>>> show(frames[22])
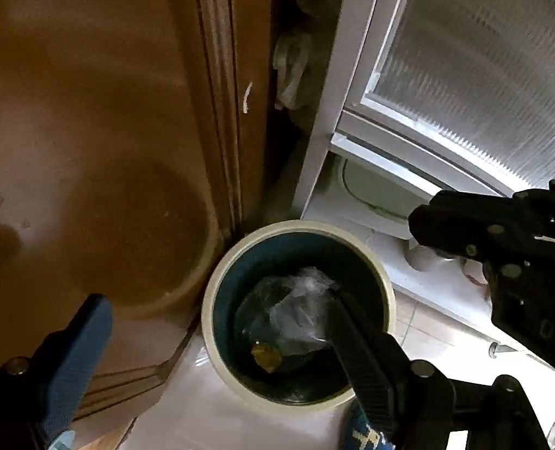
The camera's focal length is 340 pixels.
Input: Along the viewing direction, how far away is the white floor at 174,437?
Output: 51 centimeters
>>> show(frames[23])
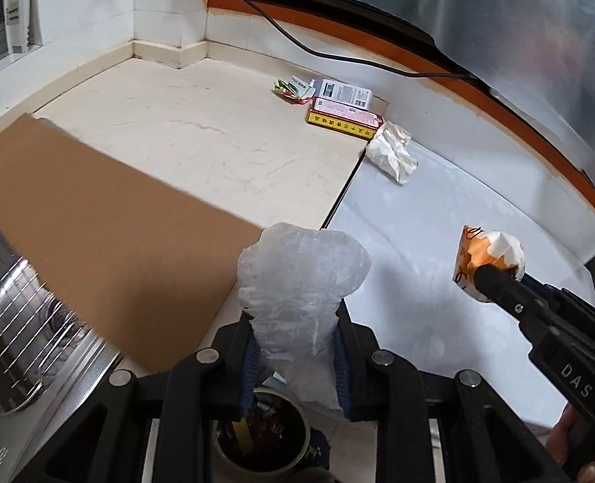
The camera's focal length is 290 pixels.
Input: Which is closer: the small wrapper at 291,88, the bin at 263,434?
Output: the small wrapper
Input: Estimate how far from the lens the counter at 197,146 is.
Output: 34 centimeters
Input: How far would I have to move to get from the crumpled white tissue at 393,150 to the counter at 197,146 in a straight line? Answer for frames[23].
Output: 26 centimeters
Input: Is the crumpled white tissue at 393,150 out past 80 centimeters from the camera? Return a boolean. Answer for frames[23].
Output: false
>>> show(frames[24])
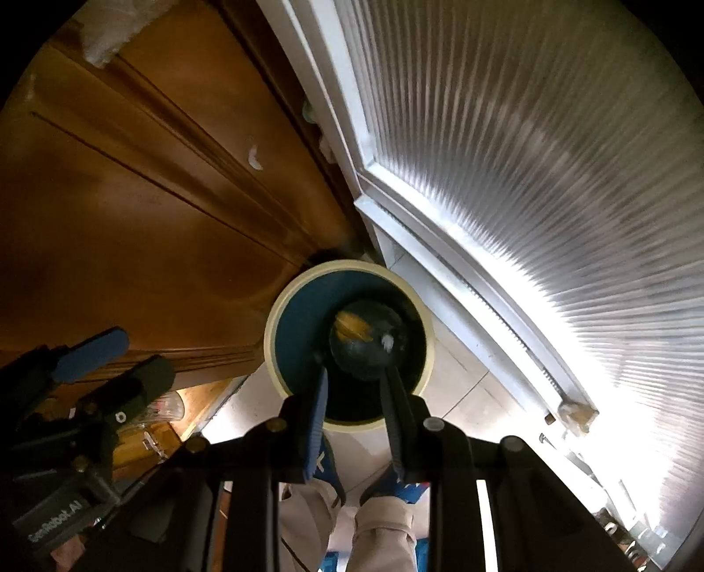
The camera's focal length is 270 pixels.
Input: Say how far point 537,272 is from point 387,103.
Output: 12 centimeters
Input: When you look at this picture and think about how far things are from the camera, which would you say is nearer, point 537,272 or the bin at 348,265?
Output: point 537,272
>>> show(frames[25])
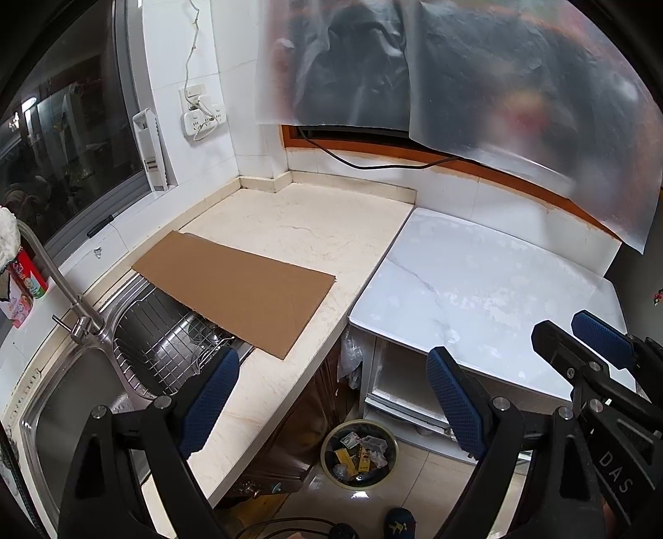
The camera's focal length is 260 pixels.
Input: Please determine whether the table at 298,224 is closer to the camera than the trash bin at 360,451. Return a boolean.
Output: true
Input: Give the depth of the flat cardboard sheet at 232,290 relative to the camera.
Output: 42 centimeters
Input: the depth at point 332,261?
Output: 47 centimeters
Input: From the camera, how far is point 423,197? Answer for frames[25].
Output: 58 centimeters
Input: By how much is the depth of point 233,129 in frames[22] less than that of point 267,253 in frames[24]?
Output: 5 centimeters
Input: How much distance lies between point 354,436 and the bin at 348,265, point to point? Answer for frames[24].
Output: 41 centimeters
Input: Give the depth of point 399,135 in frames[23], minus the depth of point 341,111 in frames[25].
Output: -10 centimeters
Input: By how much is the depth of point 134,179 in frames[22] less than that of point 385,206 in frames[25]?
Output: 46 centimeters
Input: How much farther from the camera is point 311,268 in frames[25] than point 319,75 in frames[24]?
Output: 37 centimeters
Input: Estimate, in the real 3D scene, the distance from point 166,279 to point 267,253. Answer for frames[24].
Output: 12 centimeters
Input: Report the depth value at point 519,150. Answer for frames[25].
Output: 34 centimeters
